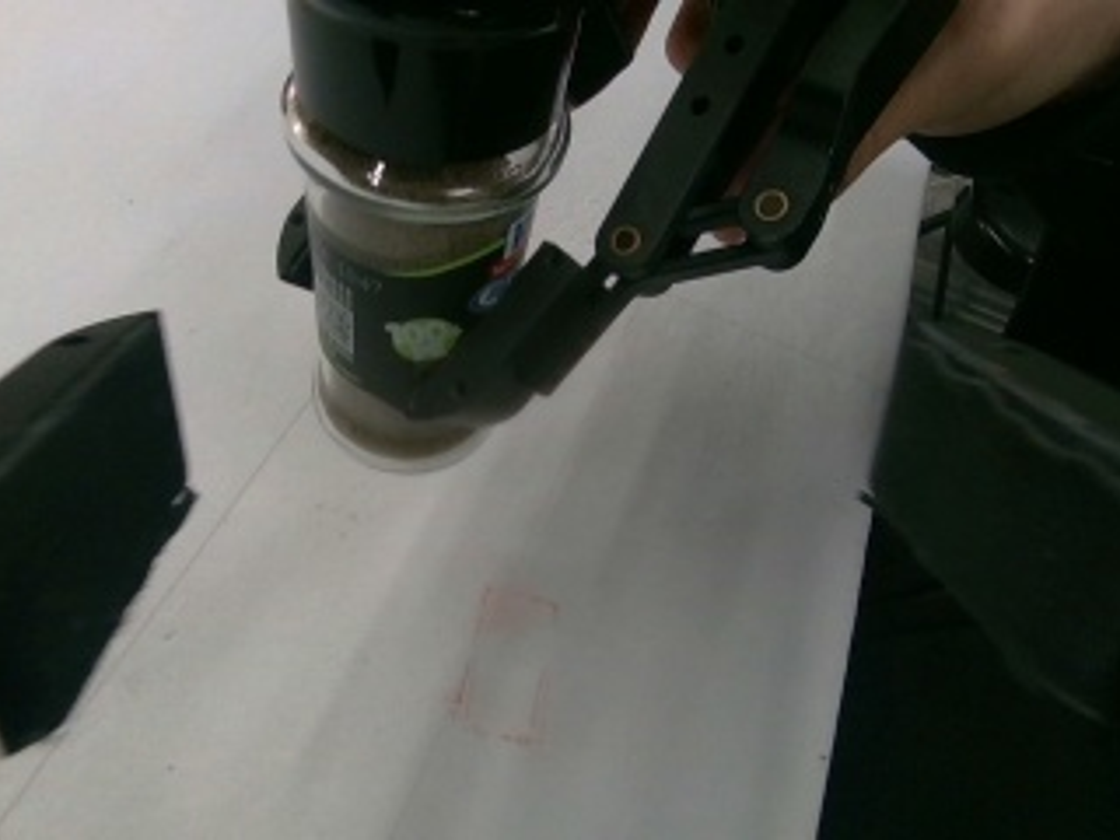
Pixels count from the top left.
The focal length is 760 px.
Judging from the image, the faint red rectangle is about 5 cm long.
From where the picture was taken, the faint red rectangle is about 23 cm away.
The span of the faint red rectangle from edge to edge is 2 cm.
